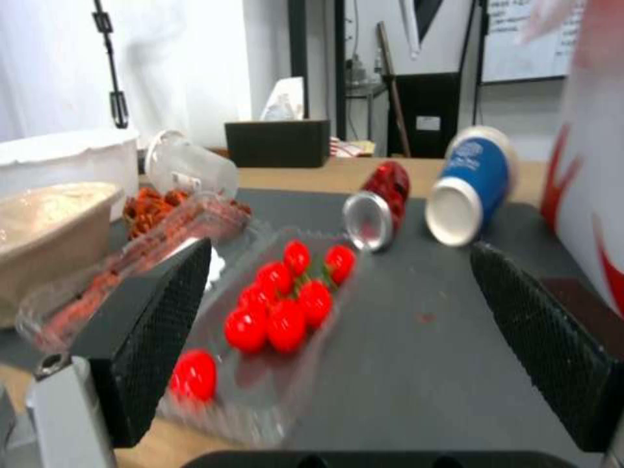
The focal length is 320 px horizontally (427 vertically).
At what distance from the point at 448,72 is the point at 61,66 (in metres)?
2.357

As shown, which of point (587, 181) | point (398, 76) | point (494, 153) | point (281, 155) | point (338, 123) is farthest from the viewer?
point (398, 76)

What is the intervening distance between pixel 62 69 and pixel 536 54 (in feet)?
8.285

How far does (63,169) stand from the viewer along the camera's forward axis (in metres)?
0.412

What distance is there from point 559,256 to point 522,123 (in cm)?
247.0

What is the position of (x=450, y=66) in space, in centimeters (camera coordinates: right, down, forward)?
(103.1, -95.5, 235.6)

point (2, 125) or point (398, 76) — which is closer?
point (2, 125)

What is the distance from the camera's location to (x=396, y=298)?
0.954ft

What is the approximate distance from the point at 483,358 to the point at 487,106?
2578 mm

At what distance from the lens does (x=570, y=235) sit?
1.027 feet

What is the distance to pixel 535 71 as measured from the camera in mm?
2057

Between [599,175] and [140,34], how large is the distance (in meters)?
1.000

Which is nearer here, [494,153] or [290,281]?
[290,281]

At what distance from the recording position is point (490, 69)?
213.4 cm

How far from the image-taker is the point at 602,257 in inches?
9.90

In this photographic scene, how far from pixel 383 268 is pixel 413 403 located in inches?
5.75

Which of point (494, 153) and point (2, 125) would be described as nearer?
point (494, 153)

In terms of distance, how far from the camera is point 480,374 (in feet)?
0.701

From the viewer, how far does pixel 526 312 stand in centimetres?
9.2

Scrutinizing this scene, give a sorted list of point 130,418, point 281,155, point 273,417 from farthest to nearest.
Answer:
point 281,155 → point 273,417 → point 130,418

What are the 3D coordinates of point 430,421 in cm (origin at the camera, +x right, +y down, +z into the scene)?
(7.1, 8.4, 18.9)

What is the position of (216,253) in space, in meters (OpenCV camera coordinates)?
(-0.098, 0.014, 0.321)

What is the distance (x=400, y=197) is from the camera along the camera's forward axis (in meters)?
0.382
